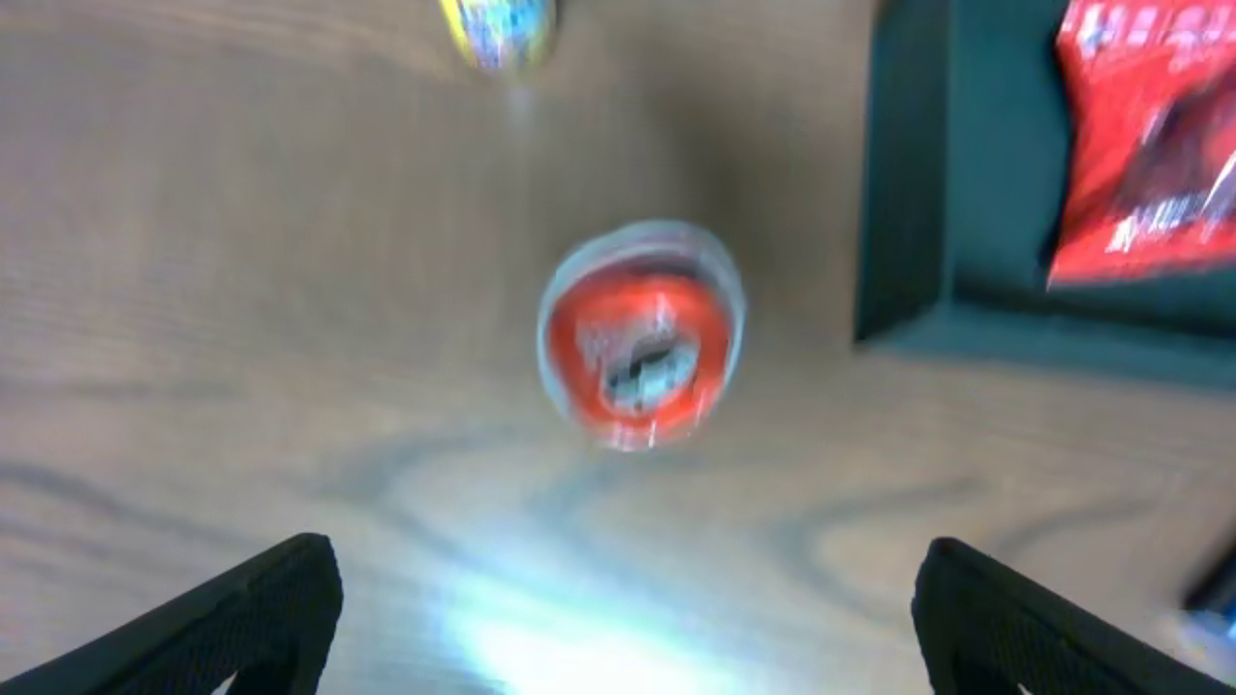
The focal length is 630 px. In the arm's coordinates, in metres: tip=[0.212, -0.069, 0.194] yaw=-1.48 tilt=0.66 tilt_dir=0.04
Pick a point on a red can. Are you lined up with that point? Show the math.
Red can: at (642, 361)
Going straight down, the gripper lands at: (602, 505)
Error right in the picture ≈ 0.012 m
Error up in the picture ≈ 0.051 m
Picture right, in the arm's axes = (cos(yaw), sin(yaw)) = (cos(-1.48), sin(-1.48)) = (0.091, -0.996)
Picture up, in the arm's axes = (-sin(yaw), cos(yaw)) = (0.996, 0.091)
Move = error right · picture right + error up · picture up = 0.012 · (0.091, -0.996) + 0.051 · (0.996, 0.091) = (0.052, -0.007) m
Target = tip + move = (0.212, -0.069) + (0.052, -0.007) = (0.264, -0.076) m
Length of the move = √(0.052² + (-0.007)²) = 0.052 m
Lined up (within 0.02 m)? 0.052 ≥ 0.02, so no
